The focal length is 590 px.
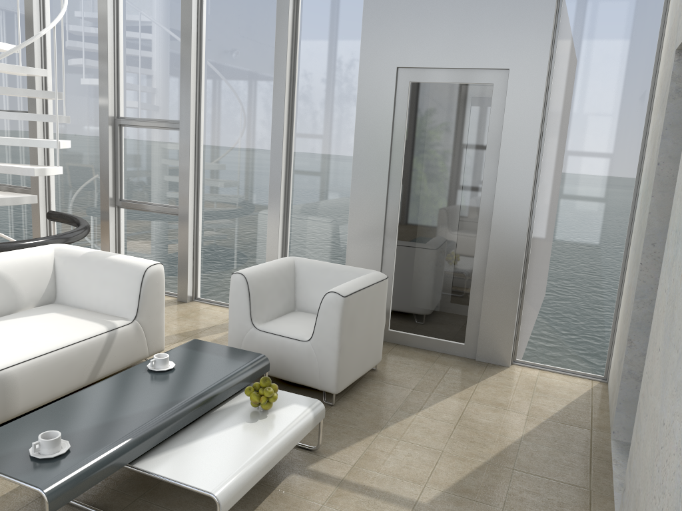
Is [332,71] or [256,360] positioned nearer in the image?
[256,360]

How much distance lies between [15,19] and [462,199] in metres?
4.79

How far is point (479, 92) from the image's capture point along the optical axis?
415 centimetres

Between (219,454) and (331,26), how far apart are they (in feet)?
11.2

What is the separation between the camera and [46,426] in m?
2.29

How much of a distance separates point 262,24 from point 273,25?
0.35ft

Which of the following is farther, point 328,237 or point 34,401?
point 328,237

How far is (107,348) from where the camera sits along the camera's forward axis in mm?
3467

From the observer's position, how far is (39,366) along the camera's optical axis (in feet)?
9.98

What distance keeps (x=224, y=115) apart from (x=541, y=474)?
3.73 meters

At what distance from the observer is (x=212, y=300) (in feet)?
17.8

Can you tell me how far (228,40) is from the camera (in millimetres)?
4950

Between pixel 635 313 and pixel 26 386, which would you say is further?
pixel 635 313

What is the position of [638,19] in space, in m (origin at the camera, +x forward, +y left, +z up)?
(3.77, -1.90, 1.51)

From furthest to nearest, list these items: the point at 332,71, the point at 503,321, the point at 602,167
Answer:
1. the point at 332,71
2. the point at 503,321
3. the point at 602,167

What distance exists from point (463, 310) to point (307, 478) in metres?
2.09

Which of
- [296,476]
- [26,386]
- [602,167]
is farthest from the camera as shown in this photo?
[602,167]

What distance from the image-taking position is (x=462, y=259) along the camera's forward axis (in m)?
4.37

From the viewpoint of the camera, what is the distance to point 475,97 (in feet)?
13.6

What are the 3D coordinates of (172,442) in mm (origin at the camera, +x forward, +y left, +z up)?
(2452, 701, -778)

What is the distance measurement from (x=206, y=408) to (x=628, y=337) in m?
2.26

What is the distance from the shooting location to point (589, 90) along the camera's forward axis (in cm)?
394

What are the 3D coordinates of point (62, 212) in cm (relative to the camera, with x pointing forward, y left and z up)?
(565, 266, 41)
